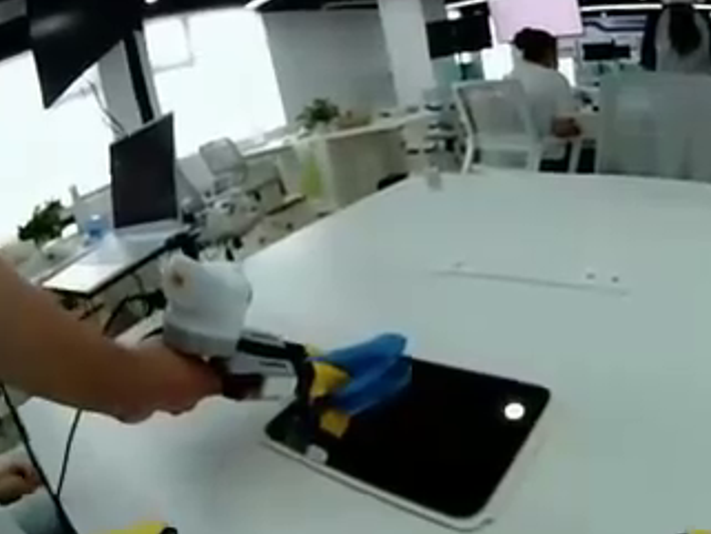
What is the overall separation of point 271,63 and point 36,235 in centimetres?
387.0

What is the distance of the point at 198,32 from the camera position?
15.384ft

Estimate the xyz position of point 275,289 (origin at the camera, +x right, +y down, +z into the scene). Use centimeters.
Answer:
(-13.3, 3.5, 77.4)

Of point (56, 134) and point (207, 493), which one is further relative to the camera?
point (56, 134)

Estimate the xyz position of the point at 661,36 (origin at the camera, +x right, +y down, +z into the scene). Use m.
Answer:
(1.416, -1.188, 1.707)

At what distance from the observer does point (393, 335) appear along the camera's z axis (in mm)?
468

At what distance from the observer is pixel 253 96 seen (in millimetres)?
5262

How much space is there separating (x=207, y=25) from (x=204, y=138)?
4.629 feet

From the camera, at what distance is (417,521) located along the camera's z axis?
0.286m

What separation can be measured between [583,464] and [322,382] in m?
0.241

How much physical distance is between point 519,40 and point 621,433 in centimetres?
229.2

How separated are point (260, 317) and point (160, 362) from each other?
0.332 m

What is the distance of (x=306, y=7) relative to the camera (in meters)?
5.656

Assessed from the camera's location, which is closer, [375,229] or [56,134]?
[375,229]

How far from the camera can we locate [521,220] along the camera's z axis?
81.1cm

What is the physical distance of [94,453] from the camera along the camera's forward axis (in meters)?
0.453

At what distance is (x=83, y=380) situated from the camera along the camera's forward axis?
0.293 meters

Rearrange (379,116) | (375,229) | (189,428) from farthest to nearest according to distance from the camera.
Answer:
(379,116) > (375,229) > (189,428)

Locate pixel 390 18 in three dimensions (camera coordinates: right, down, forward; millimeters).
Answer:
(392, -3426, 5753)

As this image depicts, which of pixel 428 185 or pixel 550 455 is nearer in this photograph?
pixel 550 455

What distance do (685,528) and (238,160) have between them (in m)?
4.453

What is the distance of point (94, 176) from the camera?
3969 mm

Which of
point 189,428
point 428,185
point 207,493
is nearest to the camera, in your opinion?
point 207,493
